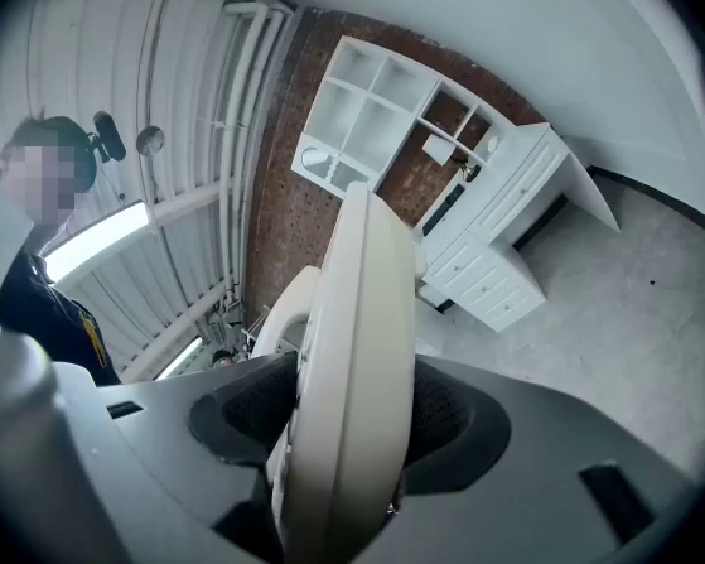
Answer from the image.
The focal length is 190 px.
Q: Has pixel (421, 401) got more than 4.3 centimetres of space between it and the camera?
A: yes
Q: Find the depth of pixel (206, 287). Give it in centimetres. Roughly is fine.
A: 274
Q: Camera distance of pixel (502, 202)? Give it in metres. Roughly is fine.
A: 0.67
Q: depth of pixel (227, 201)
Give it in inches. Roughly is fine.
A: 63
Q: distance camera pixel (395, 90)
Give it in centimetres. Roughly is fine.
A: 91
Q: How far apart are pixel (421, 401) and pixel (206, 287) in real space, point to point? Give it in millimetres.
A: 3651
